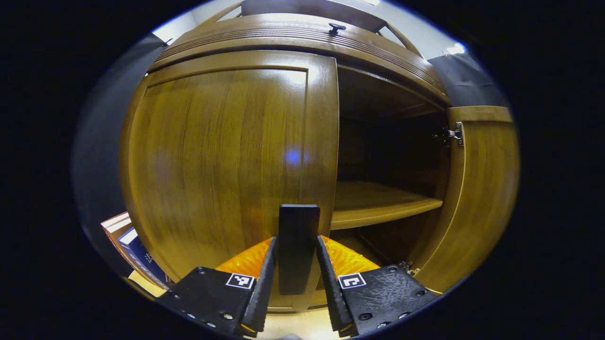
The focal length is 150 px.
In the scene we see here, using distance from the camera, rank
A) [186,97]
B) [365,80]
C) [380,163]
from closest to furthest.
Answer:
[186,97] → [365,80] → [380,163]

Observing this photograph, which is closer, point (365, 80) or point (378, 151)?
point (365, 80)

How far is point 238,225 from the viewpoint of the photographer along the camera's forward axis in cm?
12.6

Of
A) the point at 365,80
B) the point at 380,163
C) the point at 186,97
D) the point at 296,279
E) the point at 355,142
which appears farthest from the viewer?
the point at 355,142

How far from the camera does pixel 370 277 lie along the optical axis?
5.5 centimetres

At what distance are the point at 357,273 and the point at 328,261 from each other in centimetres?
2.7

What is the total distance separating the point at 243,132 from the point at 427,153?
1.146ft

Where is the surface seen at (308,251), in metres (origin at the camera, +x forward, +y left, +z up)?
(0.122, -0.008, -0.083)

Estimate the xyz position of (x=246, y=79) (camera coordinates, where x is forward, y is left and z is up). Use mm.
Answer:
(111, 50, 100)

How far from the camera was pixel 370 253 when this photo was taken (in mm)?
406

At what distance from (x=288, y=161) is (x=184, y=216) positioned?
0.409ft

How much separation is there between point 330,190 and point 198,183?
12.1 cm

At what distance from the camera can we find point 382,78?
146 millimetres

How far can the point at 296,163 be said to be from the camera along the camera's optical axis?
0.128 m

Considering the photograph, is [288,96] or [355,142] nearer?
[288,96]

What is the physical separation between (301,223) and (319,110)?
0.370 feet

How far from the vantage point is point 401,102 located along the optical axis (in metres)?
0.211

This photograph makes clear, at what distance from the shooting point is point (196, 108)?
0.346 ft

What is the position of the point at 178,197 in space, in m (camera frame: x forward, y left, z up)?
(0.112, 0.119, -0.028)

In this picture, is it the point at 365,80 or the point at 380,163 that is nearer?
the point at 365,80

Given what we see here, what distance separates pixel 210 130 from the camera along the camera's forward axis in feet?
0.366

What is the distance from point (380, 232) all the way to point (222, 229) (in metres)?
0.457

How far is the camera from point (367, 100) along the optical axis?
24.9 cm
